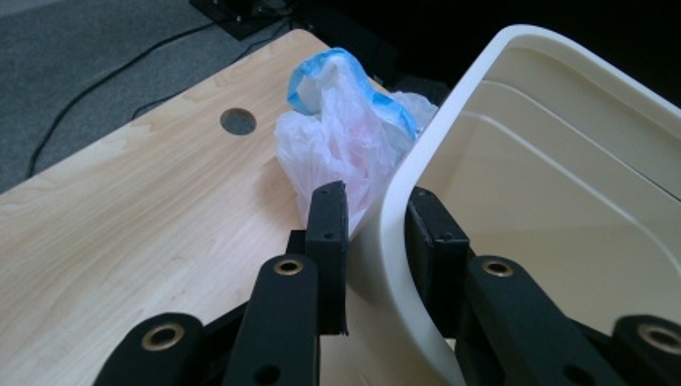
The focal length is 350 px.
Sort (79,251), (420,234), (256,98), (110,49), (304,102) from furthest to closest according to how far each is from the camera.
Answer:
(110,49) → (256,98) → (304,102) → (79,251) → (420,234)

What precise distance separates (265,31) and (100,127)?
0.816 meters

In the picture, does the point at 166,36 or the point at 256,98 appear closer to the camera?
the point at 256,98

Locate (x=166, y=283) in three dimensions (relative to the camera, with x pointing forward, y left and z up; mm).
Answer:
(357, 178, -95)

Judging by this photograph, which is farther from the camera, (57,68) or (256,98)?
(57,68)

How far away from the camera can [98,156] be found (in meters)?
0.402

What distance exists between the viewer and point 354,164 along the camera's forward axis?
37.3cm

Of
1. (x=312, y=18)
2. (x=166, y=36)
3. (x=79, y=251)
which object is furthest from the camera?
(x=312, y=18)

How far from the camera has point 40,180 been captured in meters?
0.370

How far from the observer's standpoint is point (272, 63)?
565 mm

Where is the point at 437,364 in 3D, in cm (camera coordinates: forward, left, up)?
(7.1, -2.0, -3.5)

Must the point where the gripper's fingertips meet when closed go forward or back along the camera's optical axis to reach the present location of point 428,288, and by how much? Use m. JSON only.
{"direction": "back", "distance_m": 0.034}

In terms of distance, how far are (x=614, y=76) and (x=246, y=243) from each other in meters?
0.359

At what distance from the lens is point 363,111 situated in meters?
0.412

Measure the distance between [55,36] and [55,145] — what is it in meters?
0.476

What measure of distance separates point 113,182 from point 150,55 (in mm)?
1147

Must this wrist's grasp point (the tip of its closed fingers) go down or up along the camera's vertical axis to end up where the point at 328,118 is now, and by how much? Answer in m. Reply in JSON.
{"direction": "up", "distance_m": 0.094}

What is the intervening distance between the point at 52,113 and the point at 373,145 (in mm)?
1186

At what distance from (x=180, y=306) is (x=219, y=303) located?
0.037 m

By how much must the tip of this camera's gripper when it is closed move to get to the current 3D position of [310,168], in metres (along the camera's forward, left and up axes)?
(0.268, 0.041, 0.033)

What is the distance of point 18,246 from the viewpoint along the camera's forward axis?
33.4cm

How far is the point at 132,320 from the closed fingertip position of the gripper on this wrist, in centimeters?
32.5

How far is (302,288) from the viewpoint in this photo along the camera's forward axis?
0.064m

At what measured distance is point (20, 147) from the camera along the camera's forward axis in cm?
100.7

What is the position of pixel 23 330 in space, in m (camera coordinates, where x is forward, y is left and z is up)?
(0.304, 0.277, -0.121)

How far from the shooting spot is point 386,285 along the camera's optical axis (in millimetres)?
78

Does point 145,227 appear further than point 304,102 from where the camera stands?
No
